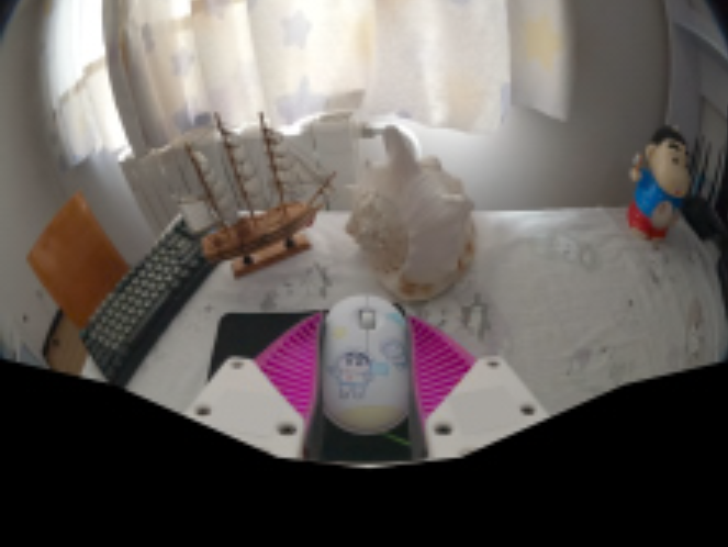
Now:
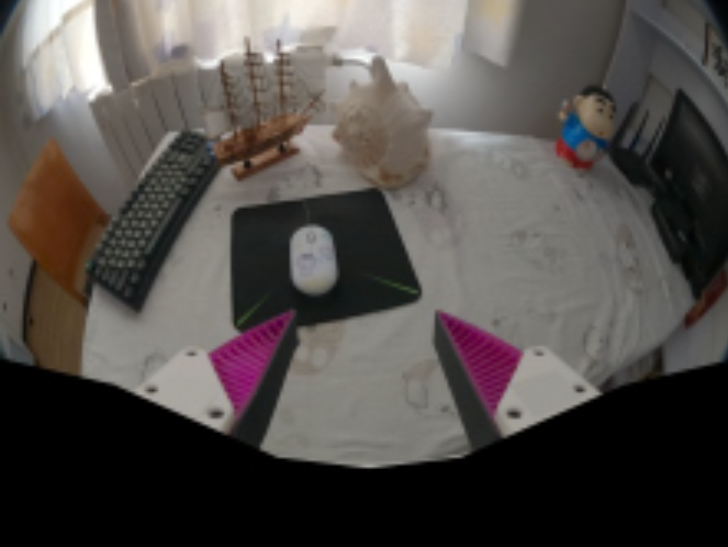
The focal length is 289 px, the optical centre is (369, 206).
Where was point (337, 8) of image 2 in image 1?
[362, 67]
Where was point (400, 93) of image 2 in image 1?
[426, 175]
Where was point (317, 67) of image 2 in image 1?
[344, 140]
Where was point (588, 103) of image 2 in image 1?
[660, 153]
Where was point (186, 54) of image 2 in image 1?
[208, 123]
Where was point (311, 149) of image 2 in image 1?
[324, 245]
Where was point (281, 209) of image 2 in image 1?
[273, 322]
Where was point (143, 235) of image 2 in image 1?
[129, 322]
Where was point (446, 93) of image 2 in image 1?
[501, 161]
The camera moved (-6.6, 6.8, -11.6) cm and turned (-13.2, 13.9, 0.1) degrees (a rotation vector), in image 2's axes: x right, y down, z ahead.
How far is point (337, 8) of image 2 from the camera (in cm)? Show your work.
In image 1: (362, 67)
Lens distortion: too large to triangulate
Depth ≈ 59.5 cm
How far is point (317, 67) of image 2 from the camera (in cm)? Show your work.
In image 1: (344, 140)
Lens distortion: too large to triangulate
Depth ≈ 65.2 cm
